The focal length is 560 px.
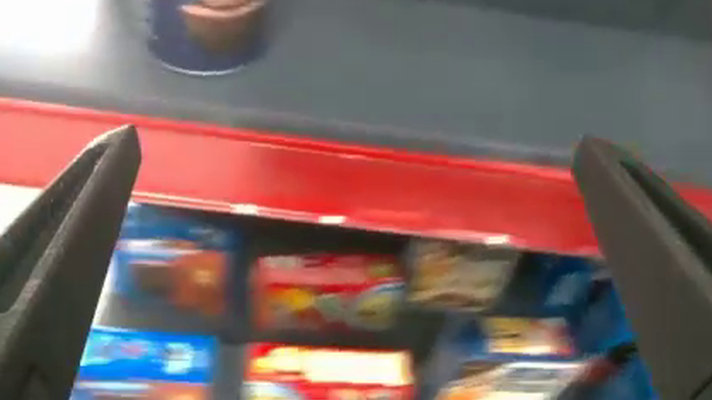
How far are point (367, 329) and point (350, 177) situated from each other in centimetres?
39.7

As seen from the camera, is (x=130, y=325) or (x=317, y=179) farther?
(x=130, y=325)

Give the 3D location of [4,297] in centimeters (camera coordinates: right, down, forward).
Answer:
(-5.3, 1.5, 7.9)

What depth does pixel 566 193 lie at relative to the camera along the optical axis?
268mm

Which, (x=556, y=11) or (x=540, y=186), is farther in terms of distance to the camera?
(x=556, y=11)

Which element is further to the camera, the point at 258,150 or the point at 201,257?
the point at 201,257

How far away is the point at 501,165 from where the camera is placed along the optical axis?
0.862 feet

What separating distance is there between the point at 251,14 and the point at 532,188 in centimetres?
15.2

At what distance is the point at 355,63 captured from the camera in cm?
28.7

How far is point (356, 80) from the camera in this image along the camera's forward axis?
27.7 cm

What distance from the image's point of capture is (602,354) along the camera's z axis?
597 mm

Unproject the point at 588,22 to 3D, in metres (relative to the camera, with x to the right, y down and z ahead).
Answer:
(0.151, -0.116, 0.371)

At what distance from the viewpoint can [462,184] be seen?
0.859 ft

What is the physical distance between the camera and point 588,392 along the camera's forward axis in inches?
24.37

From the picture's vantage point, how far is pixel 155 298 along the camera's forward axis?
586 millimetres

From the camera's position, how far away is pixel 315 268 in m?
0.574

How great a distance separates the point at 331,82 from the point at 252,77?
3.8 cm

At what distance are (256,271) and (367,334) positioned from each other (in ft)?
0.476

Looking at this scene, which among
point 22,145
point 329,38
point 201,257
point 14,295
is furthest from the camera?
point 201,257

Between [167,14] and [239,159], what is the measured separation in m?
0.070

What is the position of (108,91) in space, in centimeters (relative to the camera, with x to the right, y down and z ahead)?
(-10.8, -4.8, 23.3)

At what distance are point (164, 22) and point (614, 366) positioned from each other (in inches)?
21.89

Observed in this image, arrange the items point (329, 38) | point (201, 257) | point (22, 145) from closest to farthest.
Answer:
point (22, 145)
point (329, 38)
point (201, 257)
